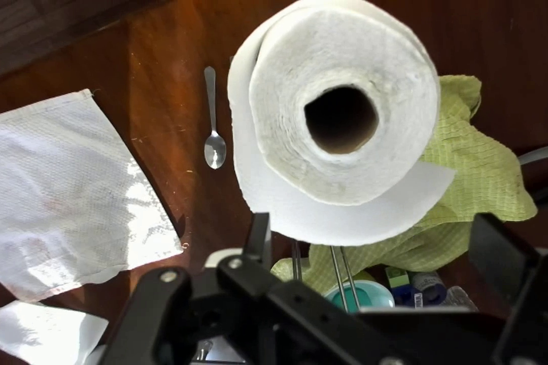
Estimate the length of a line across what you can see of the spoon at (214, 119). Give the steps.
Physical span ≈ 13.4 cm
Endpoints: (214, 69), (215, 169)
Span in pixels = √((215 − 214)² + (169 − 69)²) = 100 px
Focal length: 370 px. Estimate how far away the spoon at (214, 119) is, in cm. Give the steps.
Depth = focal length × physical span / span in pixels = 370 × 13.4 / 100 = 49.6 cm
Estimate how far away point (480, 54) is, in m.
0.50
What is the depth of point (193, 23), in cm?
45.4
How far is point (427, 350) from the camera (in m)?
0.08
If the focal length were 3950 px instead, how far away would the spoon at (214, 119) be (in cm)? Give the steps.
Depth = focal length × physical span / span in pixels = 3950 × 13.4 / 100 = 529.3 cm
